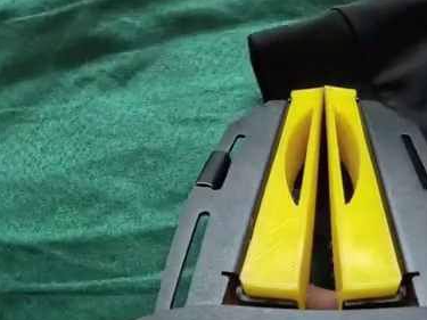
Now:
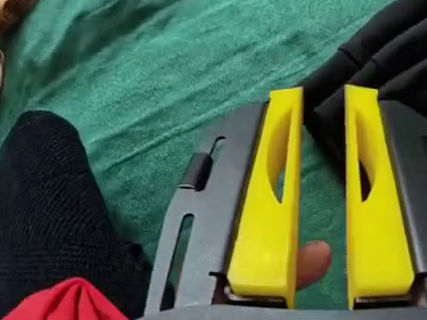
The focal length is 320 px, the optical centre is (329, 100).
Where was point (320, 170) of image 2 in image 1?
out of view
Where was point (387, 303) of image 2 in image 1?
on the gripper
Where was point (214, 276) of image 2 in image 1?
on the gripper
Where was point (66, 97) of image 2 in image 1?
out of view
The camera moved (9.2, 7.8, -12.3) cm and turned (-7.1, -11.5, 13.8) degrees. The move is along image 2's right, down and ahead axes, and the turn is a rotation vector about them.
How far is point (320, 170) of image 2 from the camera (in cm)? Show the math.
In image 1: out of view, so can't triangulate
Depth ≈ 28.7 cm
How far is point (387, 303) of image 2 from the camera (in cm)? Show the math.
In image 1: it moves with the camera, so can't triangulate
Depth ≈ 6.2 cm
